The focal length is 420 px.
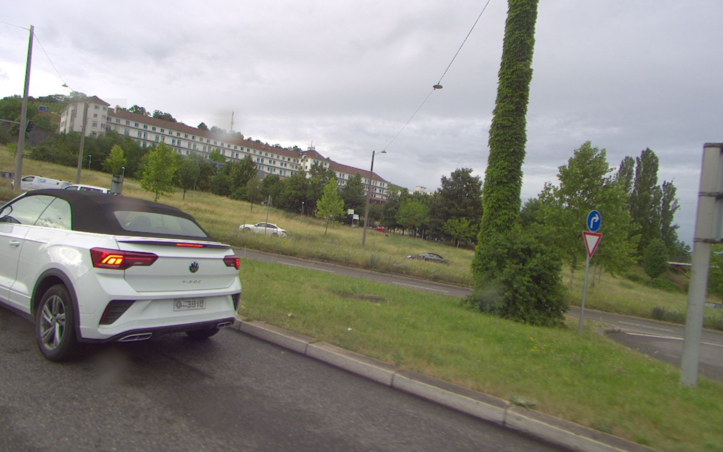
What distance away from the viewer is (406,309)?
9467 mm

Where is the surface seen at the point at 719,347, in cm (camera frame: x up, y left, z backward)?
(-505, -1545, -1858)

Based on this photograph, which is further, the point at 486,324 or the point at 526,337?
the point at 486,324

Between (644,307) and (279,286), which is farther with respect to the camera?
(644,307)

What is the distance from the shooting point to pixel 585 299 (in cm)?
2701

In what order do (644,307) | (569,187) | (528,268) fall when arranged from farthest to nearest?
(569,187) → (644,307) → (528,268)

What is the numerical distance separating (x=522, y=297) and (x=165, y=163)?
48144 mm

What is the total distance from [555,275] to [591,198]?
19.1 m

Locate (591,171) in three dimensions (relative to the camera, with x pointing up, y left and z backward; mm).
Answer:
(3550, -15751, -29452)

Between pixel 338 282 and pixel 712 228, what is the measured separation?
929 centimetres

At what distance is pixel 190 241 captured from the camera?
421 centimetres

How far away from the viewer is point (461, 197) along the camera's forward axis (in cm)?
7867

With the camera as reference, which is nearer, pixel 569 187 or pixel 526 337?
pixel 526 337

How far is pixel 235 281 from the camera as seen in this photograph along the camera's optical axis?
4.54 meters

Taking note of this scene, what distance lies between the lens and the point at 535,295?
12053 mm

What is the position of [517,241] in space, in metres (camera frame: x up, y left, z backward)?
(-0.43, -4.39, -12.07)

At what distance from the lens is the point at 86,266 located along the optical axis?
3.56m

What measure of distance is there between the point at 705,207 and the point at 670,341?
13612 mm

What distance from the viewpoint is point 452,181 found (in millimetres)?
79826

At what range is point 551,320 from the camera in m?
12.1

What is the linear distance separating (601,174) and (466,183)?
51599 millimetres

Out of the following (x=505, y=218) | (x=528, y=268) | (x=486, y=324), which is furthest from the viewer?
(x=505, y=218)

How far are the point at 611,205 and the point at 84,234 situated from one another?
30318mm
